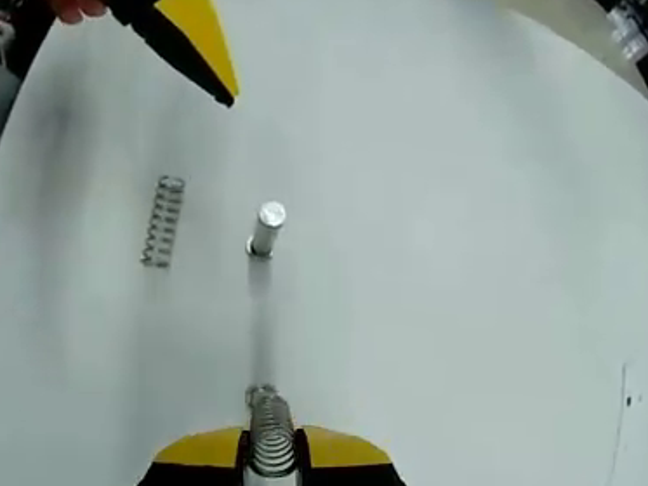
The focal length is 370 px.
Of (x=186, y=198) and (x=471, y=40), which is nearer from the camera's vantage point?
(x=186, y=198)

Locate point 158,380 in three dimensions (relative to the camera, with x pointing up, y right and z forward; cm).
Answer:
(-7.4, -8.7, 17.2)

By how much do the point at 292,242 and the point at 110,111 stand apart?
155 mm

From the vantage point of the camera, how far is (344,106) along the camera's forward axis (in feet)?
0.836

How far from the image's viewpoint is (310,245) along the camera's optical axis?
217mm

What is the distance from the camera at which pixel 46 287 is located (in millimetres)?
168

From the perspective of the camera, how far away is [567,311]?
26.2 cm

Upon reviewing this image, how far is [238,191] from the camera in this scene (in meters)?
0.215

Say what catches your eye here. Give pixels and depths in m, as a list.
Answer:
- loose spring (162,219): 0.196 m
- bare pin (266,228): 0.156 m
- held spring (270,433): 0.113 m

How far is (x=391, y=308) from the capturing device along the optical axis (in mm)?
219

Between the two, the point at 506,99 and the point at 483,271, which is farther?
the point at 506,99

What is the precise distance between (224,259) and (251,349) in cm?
5.3

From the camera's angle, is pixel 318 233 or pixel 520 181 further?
pixel 520 181

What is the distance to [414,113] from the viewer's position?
0.271 metres

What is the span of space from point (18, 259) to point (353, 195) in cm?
21.8

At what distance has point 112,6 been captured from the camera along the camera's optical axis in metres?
0.102

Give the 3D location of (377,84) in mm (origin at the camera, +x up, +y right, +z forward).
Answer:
(125, 46, 271)

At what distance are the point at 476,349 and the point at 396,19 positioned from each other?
0.298 meters
